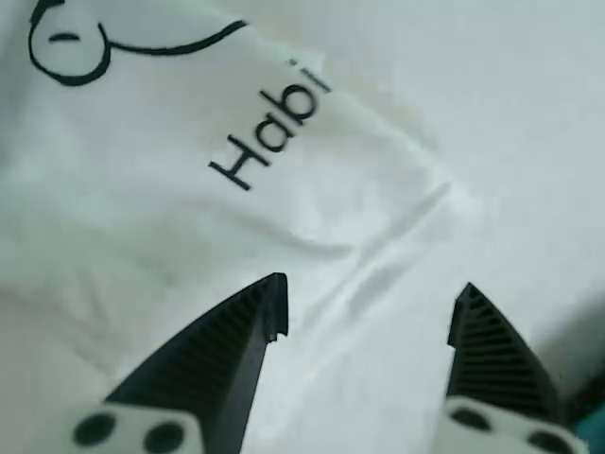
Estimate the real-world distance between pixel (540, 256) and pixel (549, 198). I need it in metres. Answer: ~0.029 metres.
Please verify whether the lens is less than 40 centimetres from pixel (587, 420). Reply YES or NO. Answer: YES.
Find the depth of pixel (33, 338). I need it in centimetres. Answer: ~19.5 centimetres.
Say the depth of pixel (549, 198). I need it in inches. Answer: ~8.2 inches.
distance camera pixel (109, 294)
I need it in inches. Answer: ~7.7 inches.
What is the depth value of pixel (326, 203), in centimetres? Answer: ~19.8 centimetres.
